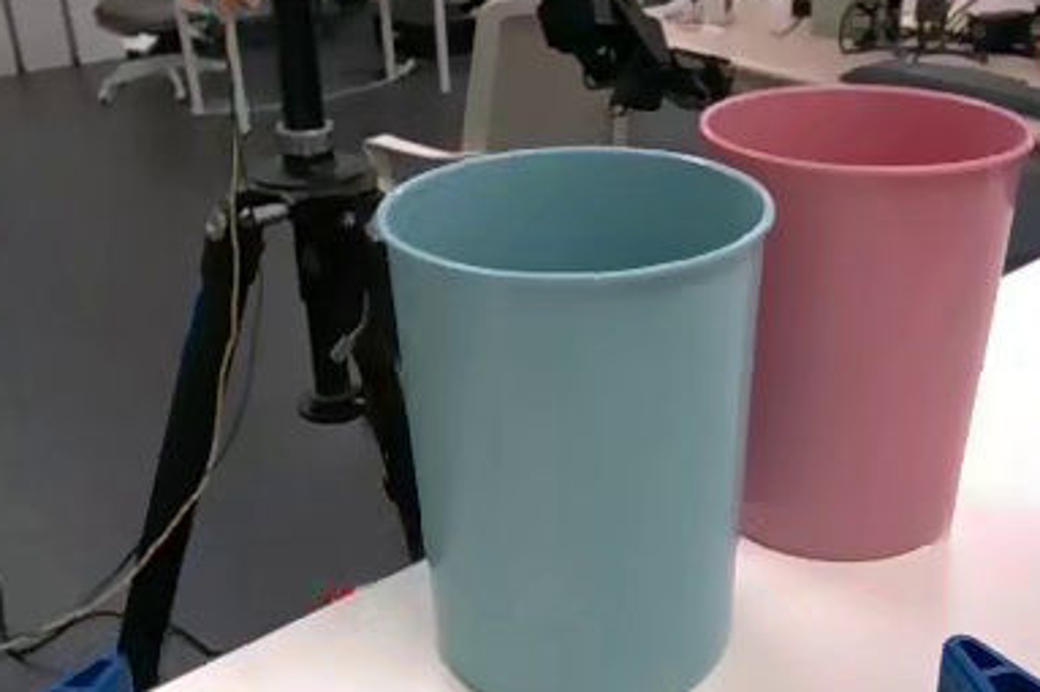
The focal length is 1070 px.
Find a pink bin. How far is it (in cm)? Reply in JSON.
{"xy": [883, 259], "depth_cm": 49.1}
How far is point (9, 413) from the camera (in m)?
2.558
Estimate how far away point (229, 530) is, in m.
2.138
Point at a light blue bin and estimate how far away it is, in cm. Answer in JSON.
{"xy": [577, 375], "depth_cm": 39.1}
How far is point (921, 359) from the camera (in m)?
0.522
